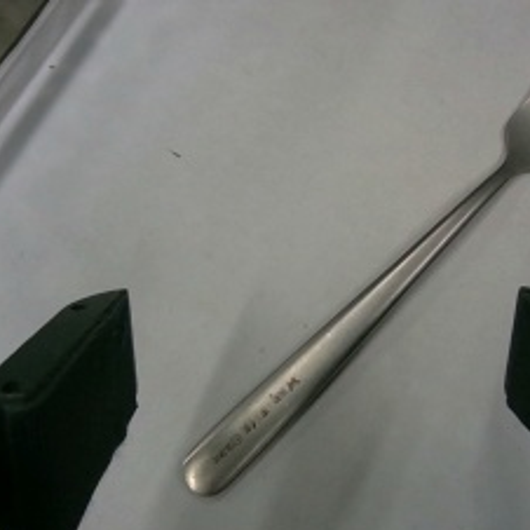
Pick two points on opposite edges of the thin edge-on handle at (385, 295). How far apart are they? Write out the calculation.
Real size ≈ 12.9 cm
Edges: (189, 487), (510, 175)
Size in pixels = √((510 - 189)² + (487 - 175)²) = 448 px
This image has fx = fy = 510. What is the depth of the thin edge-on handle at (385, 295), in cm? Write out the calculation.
Depth = focal length × real size / size in pixels = 510 × 12.9 / 448 = 14.7 cm
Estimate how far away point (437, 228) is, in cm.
15.0
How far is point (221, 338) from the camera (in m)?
0.142
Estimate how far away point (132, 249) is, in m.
0.151
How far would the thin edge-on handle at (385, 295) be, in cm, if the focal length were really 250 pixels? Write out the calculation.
Depth = focal length × real size / size in pixels = 250 × 12.9 / 448 = 7.2 cm
